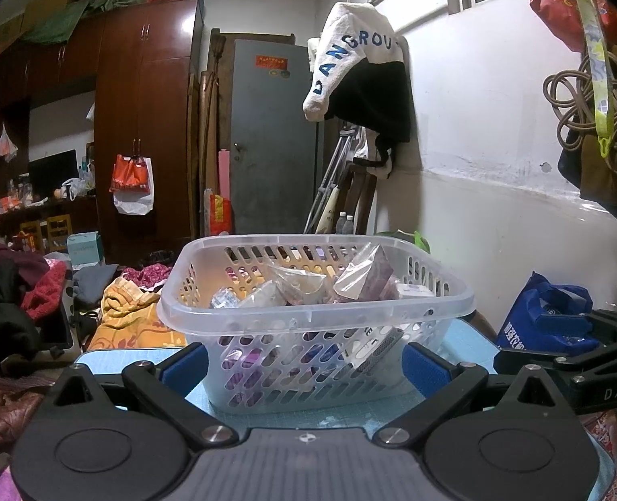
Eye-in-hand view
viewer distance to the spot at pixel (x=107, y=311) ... 3.0 ft.
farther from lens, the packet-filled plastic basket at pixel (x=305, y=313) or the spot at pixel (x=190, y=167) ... The spot at pixel (x=190, y=167).
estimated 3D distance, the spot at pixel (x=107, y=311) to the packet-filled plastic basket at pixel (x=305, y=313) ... 3.4 ft.
